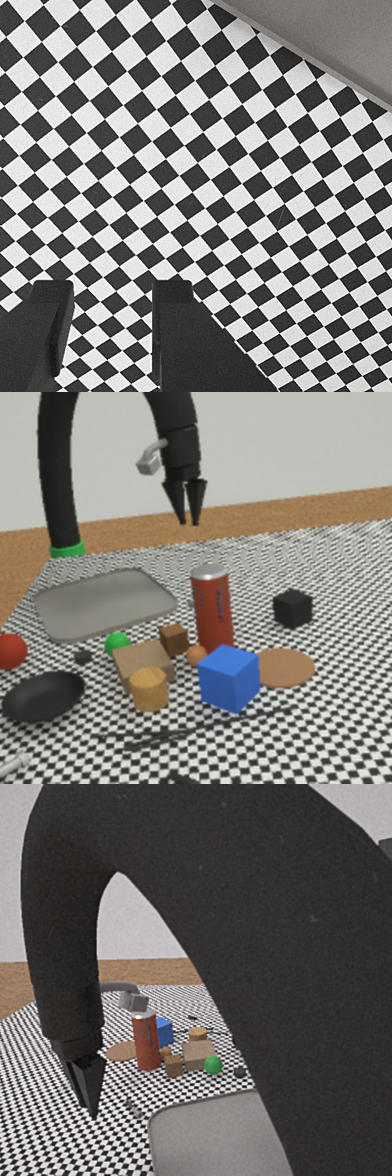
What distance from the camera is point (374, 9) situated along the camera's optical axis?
22.8 centimetres

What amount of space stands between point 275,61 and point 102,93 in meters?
0.076

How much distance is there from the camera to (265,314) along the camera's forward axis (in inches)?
11.35

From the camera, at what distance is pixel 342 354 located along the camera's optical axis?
0.993 ft

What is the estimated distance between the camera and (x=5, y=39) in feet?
0.730

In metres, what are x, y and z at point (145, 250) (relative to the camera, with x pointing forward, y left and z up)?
(0.267, 0.026, -0.027)

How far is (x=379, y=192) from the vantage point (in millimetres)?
265

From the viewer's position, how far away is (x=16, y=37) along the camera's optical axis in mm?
222

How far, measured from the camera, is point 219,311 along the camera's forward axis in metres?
0.285

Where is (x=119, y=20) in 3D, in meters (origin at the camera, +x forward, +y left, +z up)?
(0.224, 0.032, 0.073)

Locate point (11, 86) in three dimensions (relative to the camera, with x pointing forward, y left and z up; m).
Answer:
(0.230, 0.081, 0.048)

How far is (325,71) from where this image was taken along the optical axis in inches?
9.02

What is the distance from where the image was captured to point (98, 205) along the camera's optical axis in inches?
10.07
